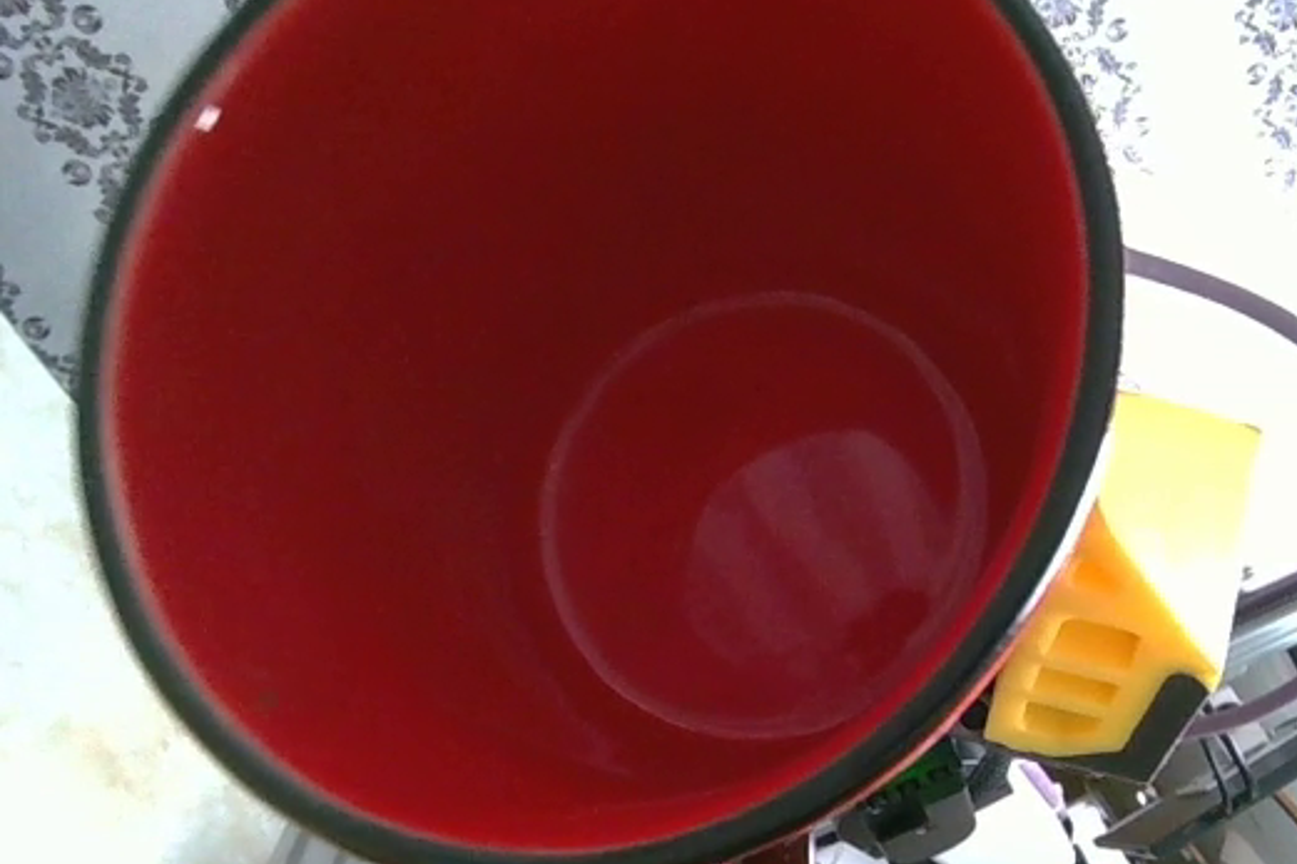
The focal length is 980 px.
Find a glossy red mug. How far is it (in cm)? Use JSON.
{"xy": [601, 362], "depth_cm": 13.1}
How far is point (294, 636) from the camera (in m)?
0.089
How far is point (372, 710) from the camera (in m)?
0.089
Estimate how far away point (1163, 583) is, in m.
0.112
